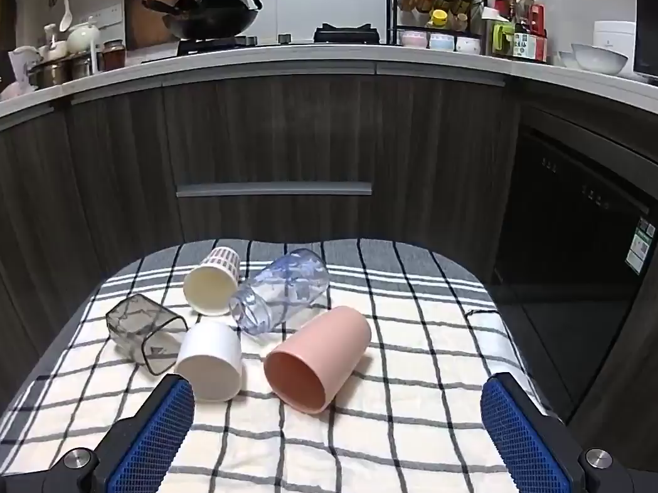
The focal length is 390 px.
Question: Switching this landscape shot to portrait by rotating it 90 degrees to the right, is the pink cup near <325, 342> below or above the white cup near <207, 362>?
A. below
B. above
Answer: A

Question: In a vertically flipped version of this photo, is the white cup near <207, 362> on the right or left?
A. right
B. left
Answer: B

